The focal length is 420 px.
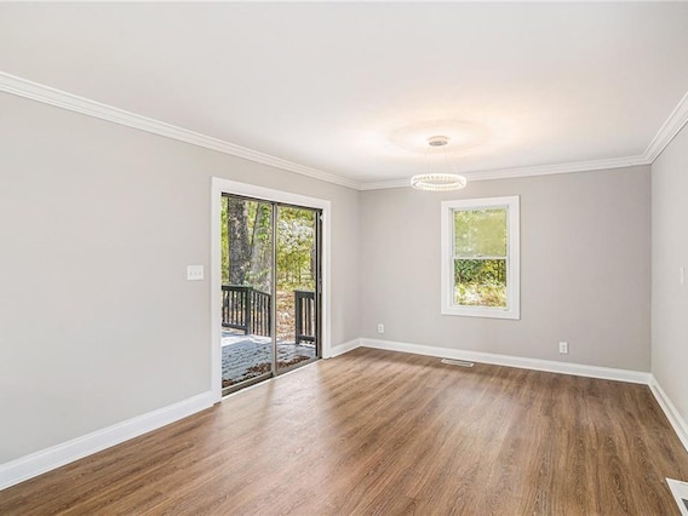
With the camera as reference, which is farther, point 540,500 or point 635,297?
point 635,297

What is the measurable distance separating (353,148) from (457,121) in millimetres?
1161

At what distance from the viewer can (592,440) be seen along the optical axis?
319 cm

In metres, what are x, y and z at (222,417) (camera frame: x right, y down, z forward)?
(-1.06, 1.39, 3.61)

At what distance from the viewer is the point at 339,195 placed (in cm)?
584

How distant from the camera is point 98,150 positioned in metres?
3.00

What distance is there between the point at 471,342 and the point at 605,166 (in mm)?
2597

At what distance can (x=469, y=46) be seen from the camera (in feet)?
6.99

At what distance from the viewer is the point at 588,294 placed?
4.85m

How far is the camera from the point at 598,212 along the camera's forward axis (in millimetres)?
4787

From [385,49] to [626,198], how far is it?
384cm

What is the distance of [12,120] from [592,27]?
129 inches

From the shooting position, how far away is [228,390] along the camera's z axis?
13.7 ft

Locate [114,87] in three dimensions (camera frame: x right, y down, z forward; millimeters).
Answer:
(-1480, -1097, 2658)

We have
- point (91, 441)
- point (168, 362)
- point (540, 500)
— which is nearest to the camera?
point (540, 500)

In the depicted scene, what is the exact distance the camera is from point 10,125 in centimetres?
253

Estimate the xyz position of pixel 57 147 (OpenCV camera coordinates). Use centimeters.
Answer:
(-193, -75, 277)

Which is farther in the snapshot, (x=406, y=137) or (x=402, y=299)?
(x=402, y=299)

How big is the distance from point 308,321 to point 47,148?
344 centimetres

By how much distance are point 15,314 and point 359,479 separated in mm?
2387

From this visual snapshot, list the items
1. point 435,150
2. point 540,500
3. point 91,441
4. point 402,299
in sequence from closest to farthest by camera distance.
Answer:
1. point 540,500
2. point 91,441
3. point 435,150
4. point 402,299

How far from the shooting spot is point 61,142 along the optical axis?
278 cm

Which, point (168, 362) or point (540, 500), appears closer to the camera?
point (540, 500)
